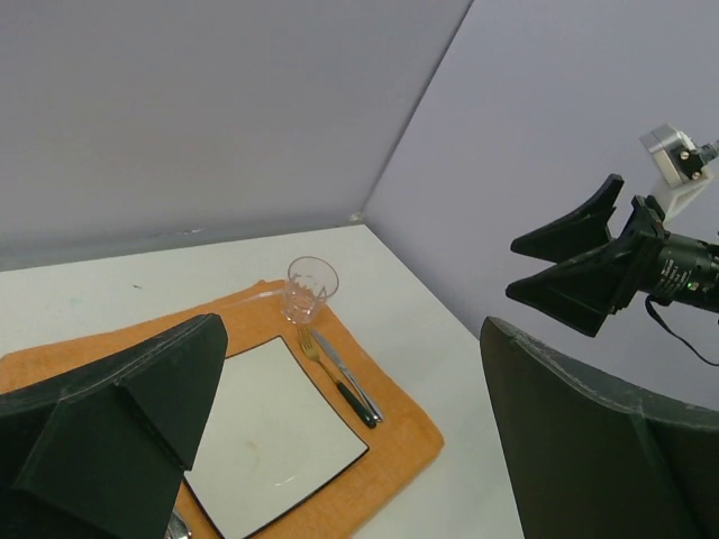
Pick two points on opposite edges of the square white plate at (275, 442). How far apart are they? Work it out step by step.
Real span ≈ 20.6 cm
Edge pixels: (190, 488), (316, 390)
Apparent span = √((316 − 190)² + (488 − 390)²) = 160 px
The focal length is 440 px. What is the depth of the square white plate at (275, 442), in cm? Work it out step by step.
Distance = focal length × real span ÷ apparent span = 440 × 20.6 ÷ 160 = 56.6 cm
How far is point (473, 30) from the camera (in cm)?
85.4
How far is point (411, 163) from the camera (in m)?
1.01
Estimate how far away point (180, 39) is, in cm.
56.1
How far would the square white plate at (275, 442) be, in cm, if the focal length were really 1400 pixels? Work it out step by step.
Distance = focal length × real span ÷ apparent span = 1400 × 20.6 ÷ 160 = 180.3 cm
